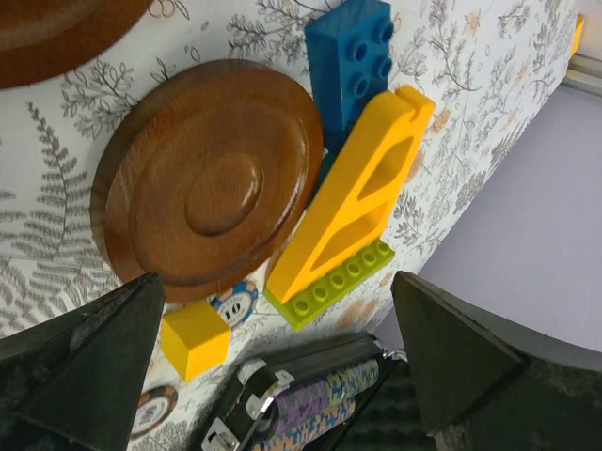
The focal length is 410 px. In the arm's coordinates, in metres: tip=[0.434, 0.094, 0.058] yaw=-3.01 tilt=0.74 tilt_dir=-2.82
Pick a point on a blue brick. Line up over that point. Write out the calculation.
Blue brick: pixel (349, 37)
Going straight down, the gripper lands at: (206, 219)
Offset right in the image ≈ 0.068 m
Offset up in the image ≈ 0.063 m
Image right, in the arm's axes = (cos(yaw), sin(yaw)) = (cos(-3.01), sin(-3.01)) = (-0.991, -0.131)
Image up, in the arm's axes = (-sin(yaw), cos(yaw)) = (0.131, -0.991)
Move = offset right × image right + offset up × image up = 0.068 × (-0.991, -0.131) + 0.063 × (0.131, -0.991) = (-0.059, -0.071) m
Target = tip + move = (0.434, 0.094) + (-0.059, -0.071) = (0.375, 0.023) m
Length of the move = √((-0.059)² + (-0.071)²) = 0.092 m
Lined up to begin with (within 0.02 m)? 0.092 ≥ 0.02, so no
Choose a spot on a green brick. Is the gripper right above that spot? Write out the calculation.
Green brick: pixel (324, 293)
Going straight down, the gripper lands at: (206, 219)
Offset right in the image ≈ 0.061 m
Offset up in the image ≈ -0.086 m
Image right, in the arm's axes = (cos(yaw), sin(yaw)) = (cos(-3.01), sin(-3.01)) = (-0.991, -0.131)
Image up, in the arm's axes = (-sin(yaw), cos(yaw)) = (0.131, -0.991)
Move = offset right × image right + offset up × image up = 0.061 × (-0.991, -0.131) + (-0.086) × (0.131, -0.991) = (-0.072, 0.077) m
Target = tip + move = (0.434, 0.094) + (-0.072, 0.077) = (0.362, 0.171) m
Length of the move = √((-0.072)² + 0.077²) = 0.105 m
Lined up (within 0.02 m)? 0.105 ≥ 0.02, so no
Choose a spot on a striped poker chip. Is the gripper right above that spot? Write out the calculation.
Striped poker chip: pixel (157, 399)
Going straight down, the gripper lands at: (206, 219)
Offset right in the image ≈ -0.048 m
Offset up in the image ≈ -0.116 m
Image right, in the arm's axes = (cos(yaw), sin(yaw)) = (cos(-3.01), sin(-3.01)) = (-0.991, -0.131)
Image up, in the arm's axes = (-sin(yaw), cos(yaw)) = (0.131, -0.991)
Move = offset right × image right + offset up × image up = -0.048 × (-0.991, -0.131) + (-0.116) × (0.131, -0.991) = (0.032, 0.121) m
Target = tip + move = (0.434, 0.094) + (0.032, 0.121) = (0.466, 0.215) m
Length of the move = √(0.032² + 0.121²) = 0.125 m
Lined up (within 0.02 m)? 0.125 ≥ 0.02, so no
